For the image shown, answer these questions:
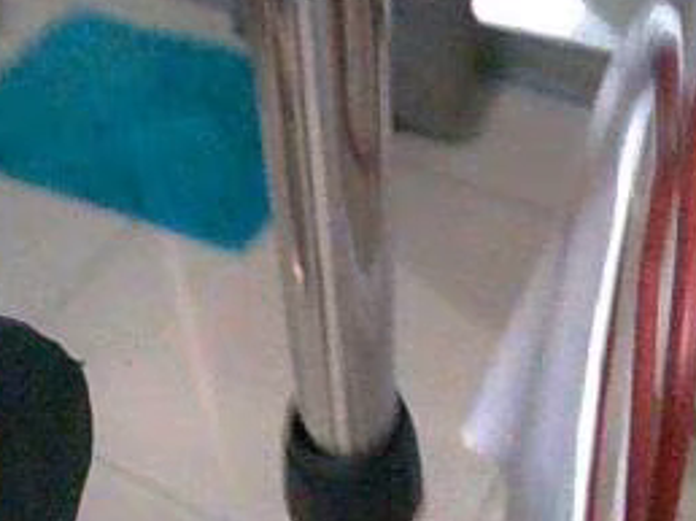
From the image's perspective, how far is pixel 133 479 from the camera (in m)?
1.048

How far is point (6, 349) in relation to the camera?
8.9 centimetres

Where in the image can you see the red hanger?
(686, 257)

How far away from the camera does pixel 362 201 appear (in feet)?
0.577

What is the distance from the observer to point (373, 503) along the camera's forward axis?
22.5cm

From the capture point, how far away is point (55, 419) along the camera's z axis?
0.089 meters

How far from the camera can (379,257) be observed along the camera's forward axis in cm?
18.6
